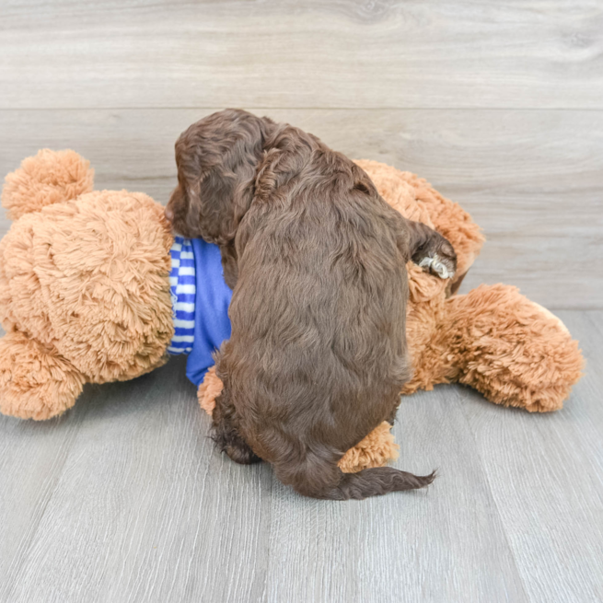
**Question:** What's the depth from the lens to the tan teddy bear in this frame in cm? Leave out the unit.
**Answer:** 61.6

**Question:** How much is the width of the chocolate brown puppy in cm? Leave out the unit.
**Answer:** 14.9

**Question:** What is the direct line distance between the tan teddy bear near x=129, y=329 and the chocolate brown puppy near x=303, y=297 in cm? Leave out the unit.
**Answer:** 15.8

